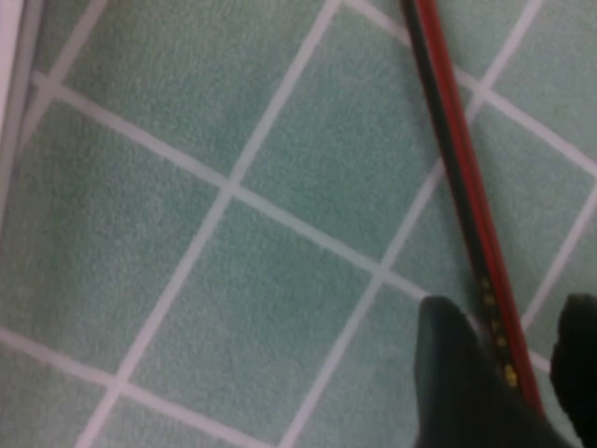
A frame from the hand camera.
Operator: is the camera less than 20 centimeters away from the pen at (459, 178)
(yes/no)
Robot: Yes.
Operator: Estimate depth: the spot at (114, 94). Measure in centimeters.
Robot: 11.2 centimeters.
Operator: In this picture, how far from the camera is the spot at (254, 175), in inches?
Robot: 4.7 inches.
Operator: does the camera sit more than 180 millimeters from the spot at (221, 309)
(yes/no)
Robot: No.
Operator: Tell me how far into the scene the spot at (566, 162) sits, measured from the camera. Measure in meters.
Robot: 0.138 meters.
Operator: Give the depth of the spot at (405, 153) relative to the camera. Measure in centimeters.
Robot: 12.8 centimeters.
